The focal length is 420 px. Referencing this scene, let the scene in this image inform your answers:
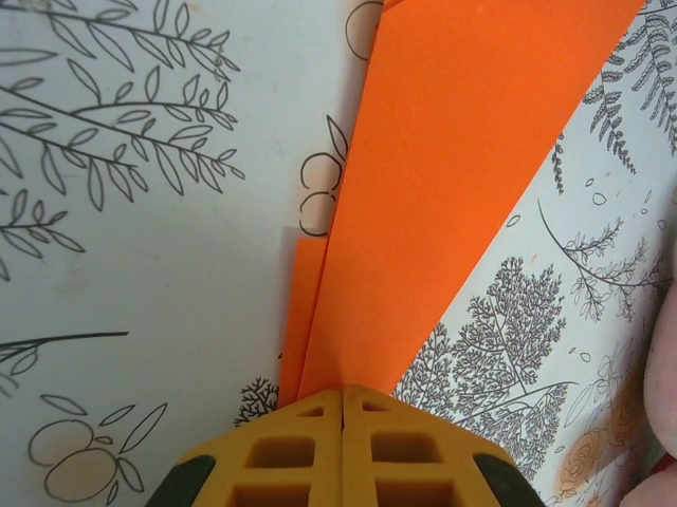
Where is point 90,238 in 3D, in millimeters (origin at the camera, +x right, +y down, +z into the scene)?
(-37, -2, 63)

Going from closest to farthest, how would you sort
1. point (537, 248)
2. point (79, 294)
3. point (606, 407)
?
1. point (79, 294)
2. point (537, 248)
3. point (606, 407)

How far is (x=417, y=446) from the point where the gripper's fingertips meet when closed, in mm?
25

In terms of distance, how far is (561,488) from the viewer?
6.52 inches

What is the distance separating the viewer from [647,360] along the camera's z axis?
169 mm

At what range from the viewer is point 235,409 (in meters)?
0.082

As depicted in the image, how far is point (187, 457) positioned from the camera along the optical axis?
0.207 feet

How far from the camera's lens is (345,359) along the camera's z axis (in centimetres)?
9.0

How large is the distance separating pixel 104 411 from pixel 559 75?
4.79 inches

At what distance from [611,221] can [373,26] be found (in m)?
0.113

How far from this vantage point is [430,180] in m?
0.090

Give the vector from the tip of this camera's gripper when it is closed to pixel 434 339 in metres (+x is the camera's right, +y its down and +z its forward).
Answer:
(0.024, -0.013, 0.014)

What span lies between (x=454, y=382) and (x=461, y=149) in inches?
2.52

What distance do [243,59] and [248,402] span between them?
6.4cm

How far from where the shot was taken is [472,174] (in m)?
0.096

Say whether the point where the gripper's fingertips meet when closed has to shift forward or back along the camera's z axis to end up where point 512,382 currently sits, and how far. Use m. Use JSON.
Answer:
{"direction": "forward", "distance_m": 0.038}

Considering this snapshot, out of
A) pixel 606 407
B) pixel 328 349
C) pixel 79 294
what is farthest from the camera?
pixel 606 407

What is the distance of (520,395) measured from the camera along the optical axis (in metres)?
0.136

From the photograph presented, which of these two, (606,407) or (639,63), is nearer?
(639,63)

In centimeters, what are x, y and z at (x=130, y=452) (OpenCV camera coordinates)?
(-3.6, 3.5, 7.3)

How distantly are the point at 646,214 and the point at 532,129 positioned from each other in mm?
88

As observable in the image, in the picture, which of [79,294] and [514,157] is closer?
[79,294]

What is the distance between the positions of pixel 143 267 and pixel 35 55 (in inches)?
1.29

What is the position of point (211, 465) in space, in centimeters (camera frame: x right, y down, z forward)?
(-1.8, 3.1, 6.1)

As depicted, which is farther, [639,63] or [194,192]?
[639,63]

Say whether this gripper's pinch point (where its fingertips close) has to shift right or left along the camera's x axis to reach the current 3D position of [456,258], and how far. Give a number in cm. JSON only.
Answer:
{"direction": "right", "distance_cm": 2.7}

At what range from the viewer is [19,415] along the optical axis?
63 mm
